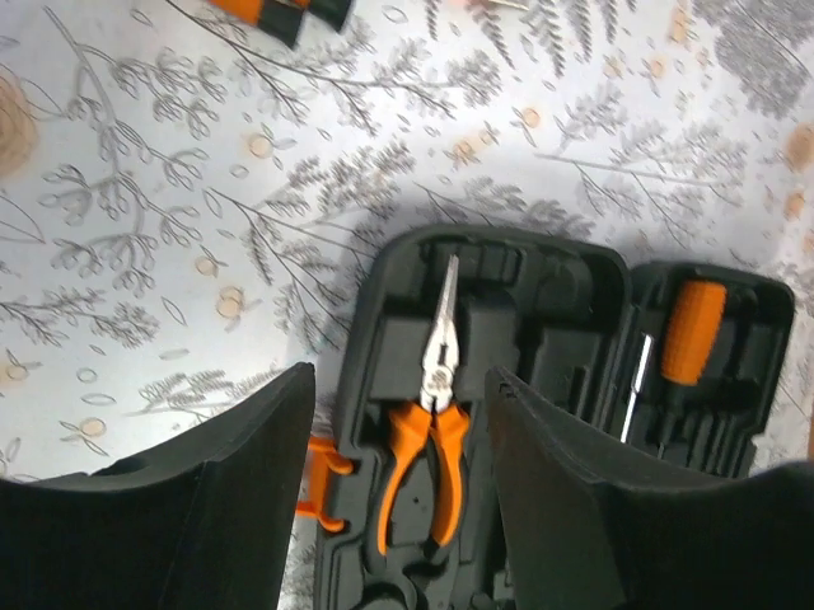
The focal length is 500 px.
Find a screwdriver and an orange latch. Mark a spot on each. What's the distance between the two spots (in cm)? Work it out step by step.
Screwdriver: at (696, 317), depth ≈ 28.9 cm
Orange latch: at (326, 463), depth ≈ 21.8 cm
Difference in the image plane ≈ 21.5 cm
Depth difference = 28.9 - 21.8 = 7.1 cm
Distance = √(difference in the image plane² + depth difference²) = √(21.5² + 7.1²) = 22.6 cm
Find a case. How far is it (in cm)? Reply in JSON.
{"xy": [555, 311], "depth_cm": 26.4}
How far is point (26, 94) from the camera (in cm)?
17.0
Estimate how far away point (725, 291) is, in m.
0.29
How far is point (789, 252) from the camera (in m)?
0.36
